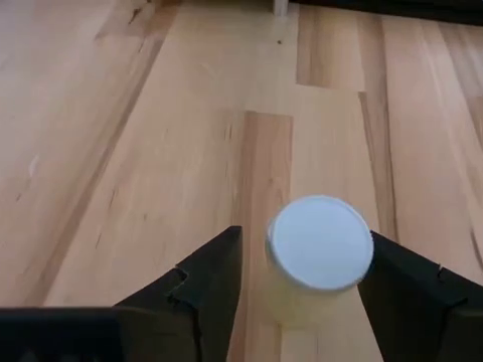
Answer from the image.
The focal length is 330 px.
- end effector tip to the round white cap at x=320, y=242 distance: 27mm
